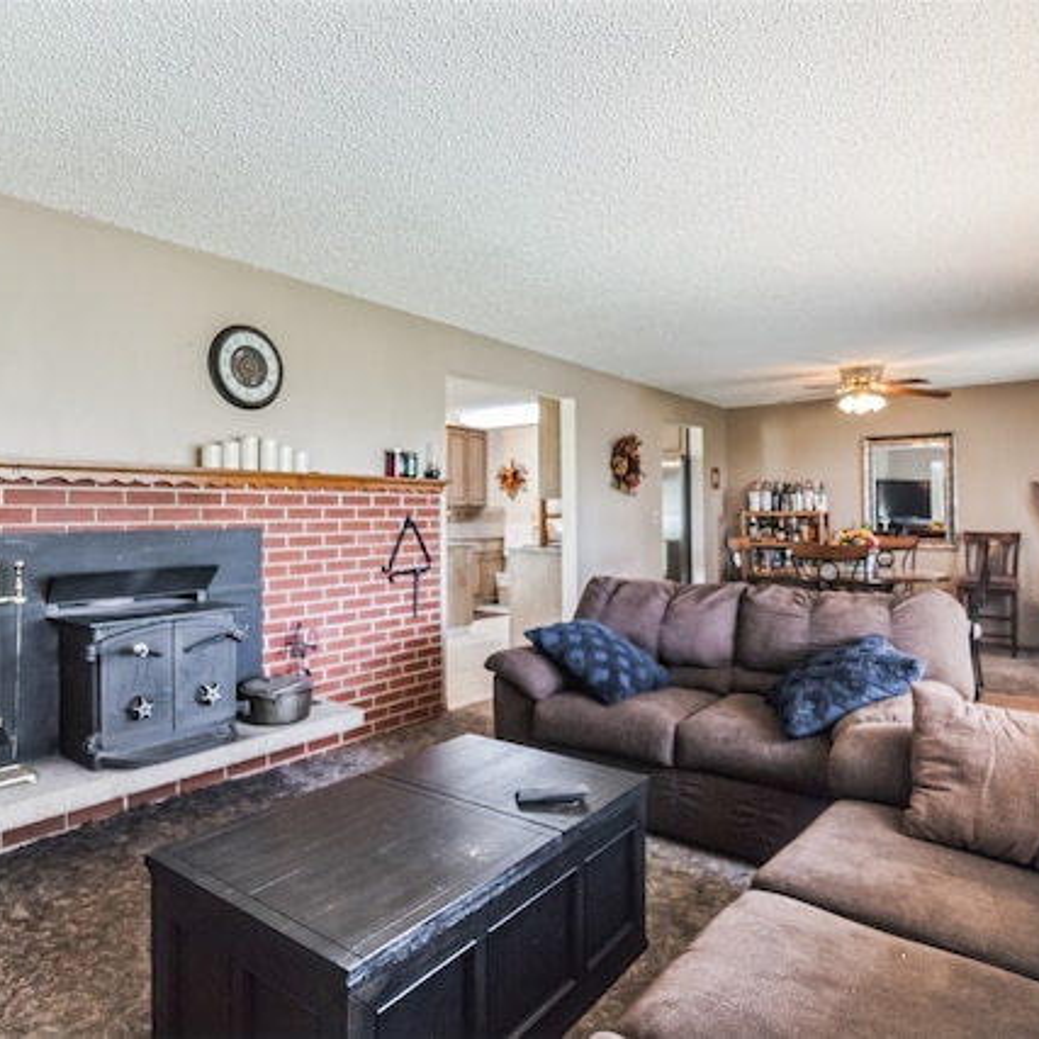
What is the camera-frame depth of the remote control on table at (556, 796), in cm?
188.1
